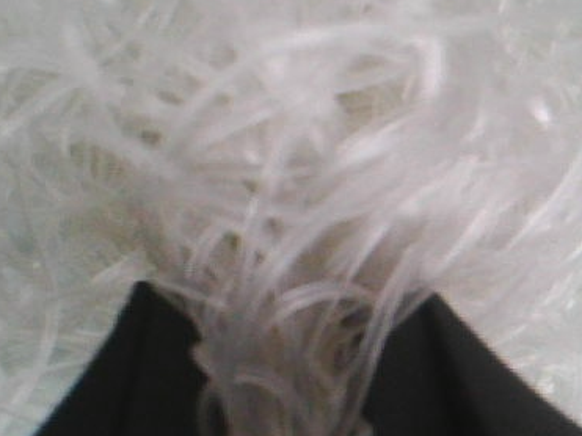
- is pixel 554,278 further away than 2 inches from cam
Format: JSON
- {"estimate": true}
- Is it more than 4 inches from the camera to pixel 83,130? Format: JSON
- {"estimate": true}
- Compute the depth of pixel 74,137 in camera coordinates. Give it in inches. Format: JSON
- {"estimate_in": 5.1}
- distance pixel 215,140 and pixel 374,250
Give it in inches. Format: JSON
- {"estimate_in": 1.2}
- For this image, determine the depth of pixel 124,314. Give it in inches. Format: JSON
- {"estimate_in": 4.0}
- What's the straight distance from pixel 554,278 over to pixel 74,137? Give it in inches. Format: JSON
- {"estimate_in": 3.6}
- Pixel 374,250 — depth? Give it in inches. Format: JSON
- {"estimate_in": 4.4}
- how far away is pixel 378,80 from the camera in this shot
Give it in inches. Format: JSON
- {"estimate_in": 4.7}
